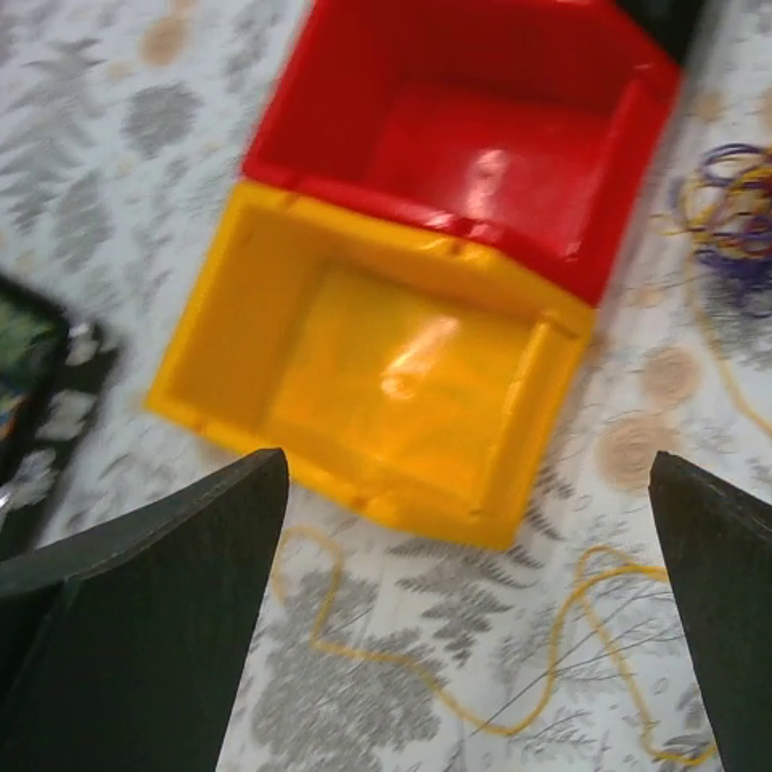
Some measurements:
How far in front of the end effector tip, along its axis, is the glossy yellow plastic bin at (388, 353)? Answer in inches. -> approximately 6 inches
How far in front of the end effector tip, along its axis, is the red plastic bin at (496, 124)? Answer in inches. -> approximately 10 inches
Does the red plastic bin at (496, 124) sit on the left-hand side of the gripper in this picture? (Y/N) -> N
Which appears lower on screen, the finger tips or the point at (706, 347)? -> the finger tips
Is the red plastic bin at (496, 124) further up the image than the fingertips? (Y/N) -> Y
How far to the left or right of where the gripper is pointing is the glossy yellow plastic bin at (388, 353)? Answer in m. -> left 0.05 metres
